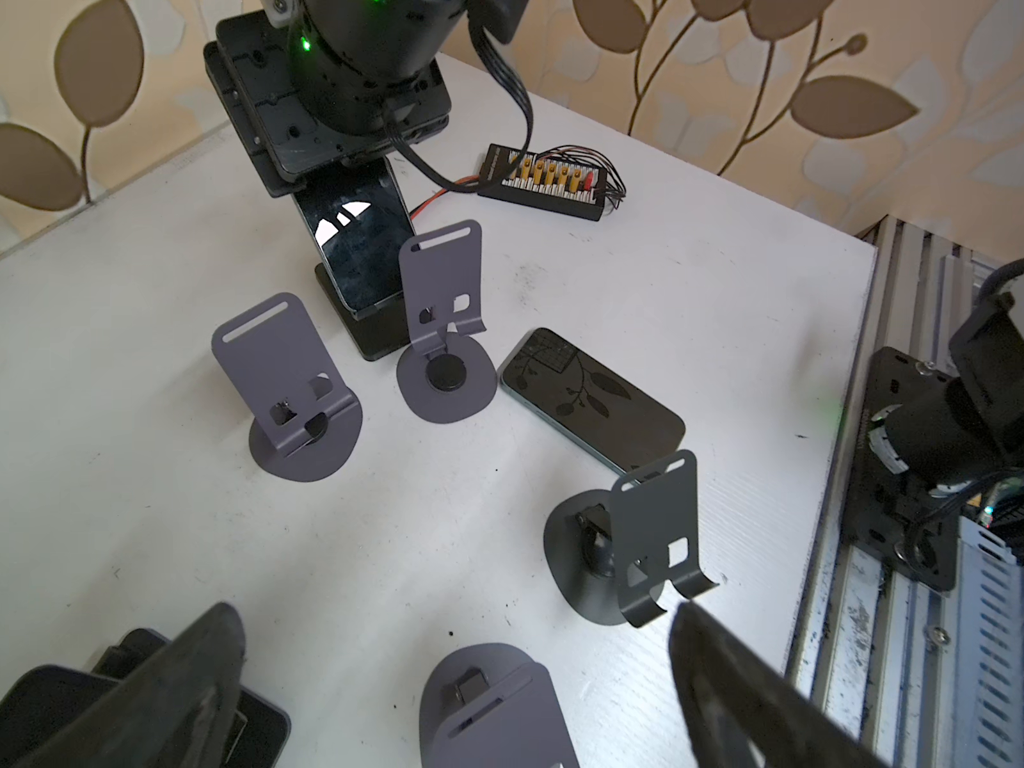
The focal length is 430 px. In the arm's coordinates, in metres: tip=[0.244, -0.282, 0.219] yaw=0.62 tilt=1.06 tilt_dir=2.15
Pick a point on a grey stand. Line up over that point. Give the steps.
Grey stand: pixel (274, 358)
Where the gripper would land: (437, 664)
Error right in the image ≈ -0.105 m
Error up in the image ≈ 0.146 m
Image right, in the arm's axes = (cos(yaw), sin(yaw)) = (cos(0.62), sin(0.62)) = (0.814, 0.581)
Image up, in the arm's axes = (-sin(yaw), cos(yaw)) = (-0.581, 0.814)
Move = error right × image right + error up × image up = -0.105 × (0.814, 0.581) + 0.146 × (-0.581, 0.814) = (-0.170, 0.058) m
Target = tip + move = (0.244, -0.282) + (-0.170, 0.058) = (0.074, -0.224) m
Distance to move = √((-0.170)² + 0.058²) = 0.180 m
Lined up to begin with (within 0.02 m)? 0.180 ≥ 0.02, so no
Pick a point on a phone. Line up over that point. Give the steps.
Phone: pixel (602, 411)
Where the gripper would land: (437, 664)
Error right in the image ≈ 0.132 m
Error up in the image ≈ 0.164 m
Image right, in the arm's axes = (cos(yaw), sin(yaw)) = (cos(0.62), sin(0.62)) = (0.814, 0.581)
Image up, in the arm's axes = (-sin(yaw), cos(yaw)) = (-0.581, 0.814)
Move = error right × image right + error up × image up = 0.132 × (0.814, 0.581) + 0.164 × (-0.581, 0.814) = (0.012, 0.210) m
Target = tip + move = (0.244, -0.282) + (0.012, 0.210) = (0.256, -0.072) m
Distance to move = √(0.012² + 0.210²) = 0.210 m
Lined up to begin with (within 0.02 m)? 0.210 ≥ 0.02, so no
